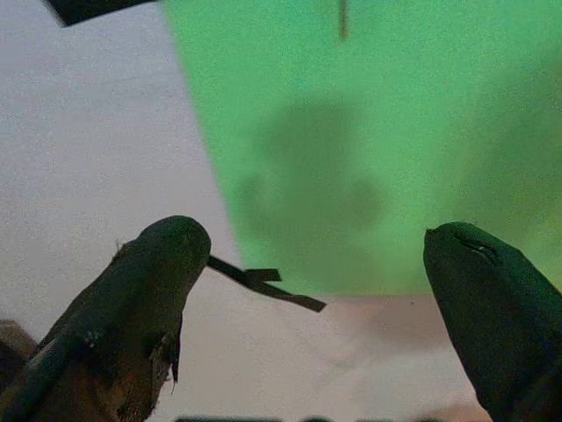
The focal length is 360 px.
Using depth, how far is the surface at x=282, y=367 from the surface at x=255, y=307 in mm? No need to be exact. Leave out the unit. 108
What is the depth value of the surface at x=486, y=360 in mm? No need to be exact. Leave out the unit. 72
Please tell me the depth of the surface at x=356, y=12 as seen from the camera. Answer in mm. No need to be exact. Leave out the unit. 175
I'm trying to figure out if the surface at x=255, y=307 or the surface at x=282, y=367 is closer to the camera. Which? surface at x=255, y=307
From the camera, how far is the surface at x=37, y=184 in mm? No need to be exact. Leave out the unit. 270
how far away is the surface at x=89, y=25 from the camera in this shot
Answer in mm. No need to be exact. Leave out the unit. 191
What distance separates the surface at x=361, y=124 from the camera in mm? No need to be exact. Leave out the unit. 212
